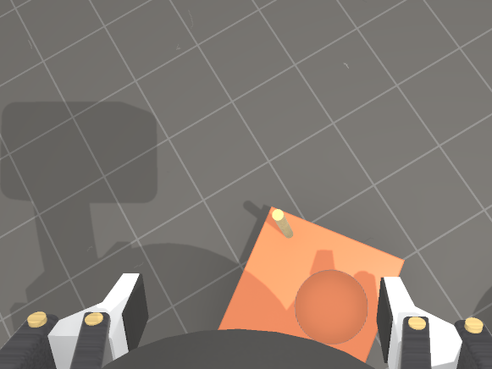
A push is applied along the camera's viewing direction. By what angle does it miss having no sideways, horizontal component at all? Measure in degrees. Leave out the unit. 17
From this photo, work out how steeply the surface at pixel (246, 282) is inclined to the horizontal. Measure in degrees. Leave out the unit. 0
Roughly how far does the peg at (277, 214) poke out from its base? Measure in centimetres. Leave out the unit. 5
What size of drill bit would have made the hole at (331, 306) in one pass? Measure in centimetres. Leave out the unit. 3
